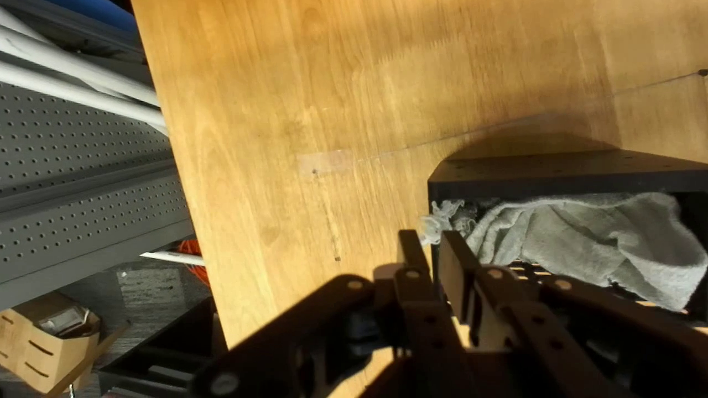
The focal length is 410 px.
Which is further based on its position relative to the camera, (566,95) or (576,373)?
(566,95)

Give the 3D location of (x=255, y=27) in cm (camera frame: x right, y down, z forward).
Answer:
(-9.2, -15.9, 37.1)

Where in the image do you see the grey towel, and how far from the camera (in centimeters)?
[597, 238], 23.8 centimeters

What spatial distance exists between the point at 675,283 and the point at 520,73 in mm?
185

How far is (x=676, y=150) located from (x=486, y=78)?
14.8cm

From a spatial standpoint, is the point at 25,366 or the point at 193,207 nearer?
the point at 193,207

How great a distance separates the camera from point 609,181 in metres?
0.194

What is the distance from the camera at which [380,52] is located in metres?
0.346

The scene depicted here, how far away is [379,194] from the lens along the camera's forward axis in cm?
36.9

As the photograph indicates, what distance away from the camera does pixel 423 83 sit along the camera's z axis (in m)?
0.341

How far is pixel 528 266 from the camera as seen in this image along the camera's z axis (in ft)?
0.913

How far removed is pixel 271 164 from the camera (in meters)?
0.392

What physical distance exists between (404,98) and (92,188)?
72.2 cm

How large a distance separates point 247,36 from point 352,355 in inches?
13.26

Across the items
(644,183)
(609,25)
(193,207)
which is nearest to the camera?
(644,183)

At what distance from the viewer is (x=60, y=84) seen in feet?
2.402

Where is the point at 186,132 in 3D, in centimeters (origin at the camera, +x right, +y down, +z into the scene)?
(-17.1, -6.9, 41.1)

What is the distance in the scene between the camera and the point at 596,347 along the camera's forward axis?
0.361ft
